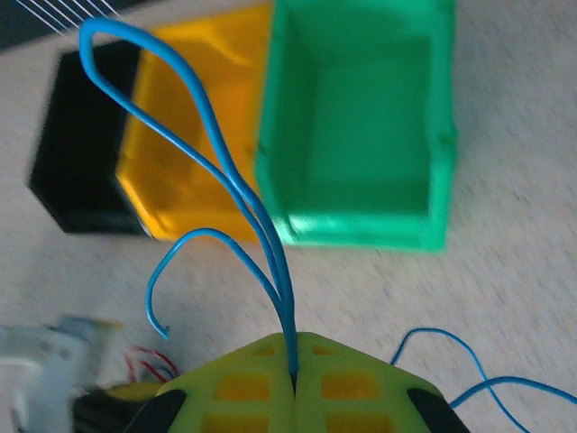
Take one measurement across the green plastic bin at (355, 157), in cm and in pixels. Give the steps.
True span ≈ 11.9 cm
Opposite edges: (261, 124), (453, 124)
Apparent span = 453 − 261 = 192 px
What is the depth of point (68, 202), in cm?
35.5
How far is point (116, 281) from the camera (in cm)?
36.5
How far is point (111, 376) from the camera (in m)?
0.34
